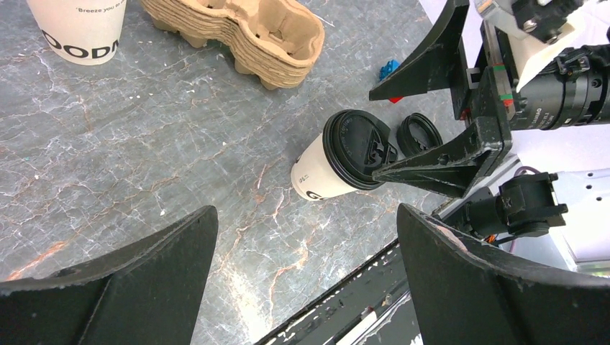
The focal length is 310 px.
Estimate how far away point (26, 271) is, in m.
0.248
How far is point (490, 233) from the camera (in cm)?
52.3
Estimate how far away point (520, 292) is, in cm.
6.2
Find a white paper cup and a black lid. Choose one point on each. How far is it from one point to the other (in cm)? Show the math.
White paper cup: pixel (333, 168), depth ~ 30.6 cm
Black lid: pixel (359, 150), depth ~ 31.6 cm
Offset across the image ~ 3.3 cm
Depth offset = 31.6 - 30.6 = 1.0 cm
Distance = sqrt(offset across the image**2 + depth offset**2) = sqrt(3.3**2 + 1.0**2) = 3.4 cm
